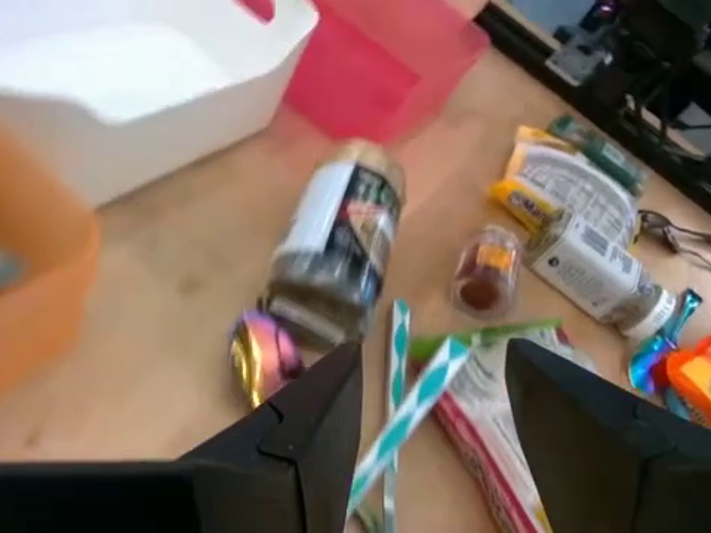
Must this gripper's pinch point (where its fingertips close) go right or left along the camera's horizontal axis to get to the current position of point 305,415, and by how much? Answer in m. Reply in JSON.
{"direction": "left", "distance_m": 0.024}

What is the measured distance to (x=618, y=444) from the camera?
2.40 inches

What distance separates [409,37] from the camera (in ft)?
1.534

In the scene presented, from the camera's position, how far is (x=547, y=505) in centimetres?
8.4

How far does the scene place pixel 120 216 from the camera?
25.9 cm

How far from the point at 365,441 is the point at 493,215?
226 mm

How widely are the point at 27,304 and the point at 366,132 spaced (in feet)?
0.808

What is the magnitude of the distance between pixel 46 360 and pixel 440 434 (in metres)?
0.184

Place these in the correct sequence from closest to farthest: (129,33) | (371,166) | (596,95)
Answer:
(371,166), (129,33), (596,95)

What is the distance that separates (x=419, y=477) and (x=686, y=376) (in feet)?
0.702

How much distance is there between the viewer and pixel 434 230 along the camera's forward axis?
0.346m

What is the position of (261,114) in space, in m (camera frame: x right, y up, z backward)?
(-0.060, 0.098, -0.315)

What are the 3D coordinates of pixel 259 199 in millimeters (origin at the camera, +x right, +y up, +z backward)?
(-59, 42, -302)

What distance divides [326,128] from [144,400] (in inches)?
9.15

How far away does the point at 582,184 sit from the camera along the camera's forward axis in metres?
0.377

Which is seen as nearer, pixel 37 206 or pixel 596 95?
pixel 37 206

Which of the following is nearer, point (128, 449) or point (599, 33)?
point (128, 449)

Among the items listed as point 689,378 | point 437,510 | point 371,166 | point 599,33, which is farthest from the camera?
point 599,33

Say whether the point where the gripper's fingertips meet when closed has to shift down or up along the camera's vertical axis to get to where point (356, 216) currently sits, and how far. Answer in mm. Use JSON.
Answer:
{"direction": "up", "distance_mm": 45}

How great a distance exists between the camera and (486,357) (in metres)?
0.251

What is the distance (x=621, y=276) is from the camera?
0.326 m

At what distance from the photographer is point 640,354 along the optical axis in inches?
13.26

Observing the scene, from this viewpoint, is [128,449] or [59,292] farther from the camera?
[128,449]

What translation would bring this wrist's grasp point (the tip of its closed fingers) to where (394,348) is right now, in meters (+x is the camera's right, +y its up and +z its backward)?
(0.005, -0.025, -0.152)

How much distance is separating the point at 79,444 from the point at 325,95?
26.0 centimetres

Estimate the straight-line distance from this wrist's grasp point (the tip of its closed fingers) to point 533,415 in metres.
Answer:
0.028

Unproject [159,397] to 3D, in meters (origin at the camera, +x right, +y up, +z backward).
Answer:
(-0.085, -0.057, -0.212)
